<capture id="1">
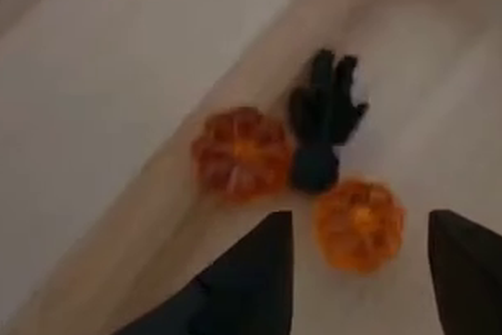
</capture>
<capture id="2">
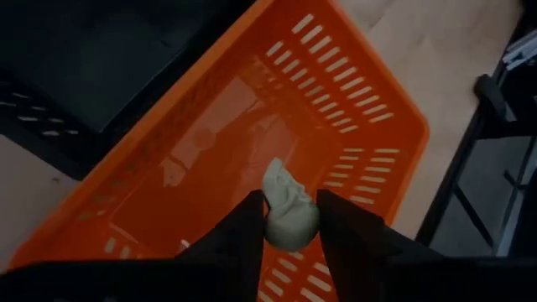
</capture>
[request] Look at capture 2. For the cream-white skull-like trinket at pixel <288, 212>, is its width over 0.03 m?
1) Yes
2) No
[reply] 2
